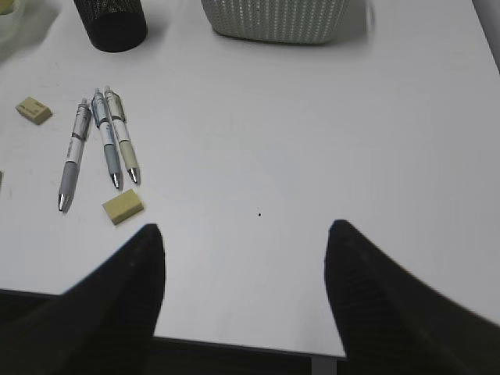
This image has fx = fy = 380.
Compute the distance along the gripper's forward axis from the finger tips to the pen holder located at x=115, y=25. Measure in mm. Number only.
385

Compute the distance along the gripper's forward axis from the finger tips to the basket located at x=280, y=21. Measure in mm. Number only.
385

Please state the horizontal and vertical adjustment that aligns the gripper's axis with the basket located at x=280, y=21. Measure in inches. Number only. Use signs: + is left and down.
-2, -2

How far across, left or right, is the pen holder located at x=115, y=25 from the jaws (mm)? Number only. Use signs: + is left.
147

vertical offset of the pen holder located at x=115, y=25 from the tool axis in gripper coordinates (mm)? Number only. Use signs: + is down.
-44

